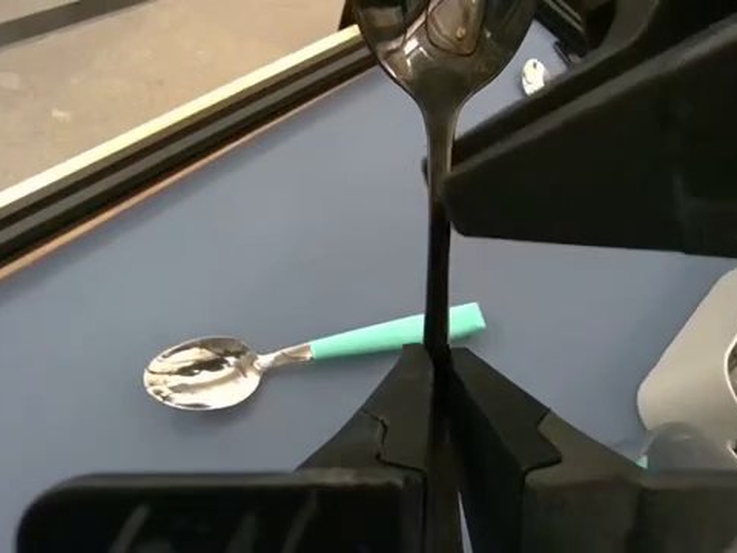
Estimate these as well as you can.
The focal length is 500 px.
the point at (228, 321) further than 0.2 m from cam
yes
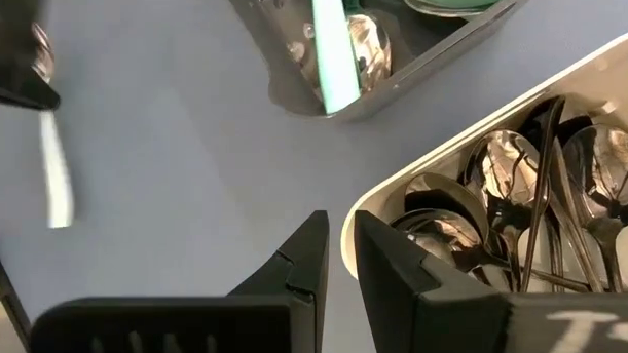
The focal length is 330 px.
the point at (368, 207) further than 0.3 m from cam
no
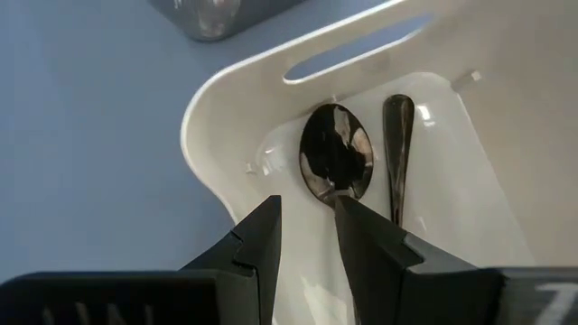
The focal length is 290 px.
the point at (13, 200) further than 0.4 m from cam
no
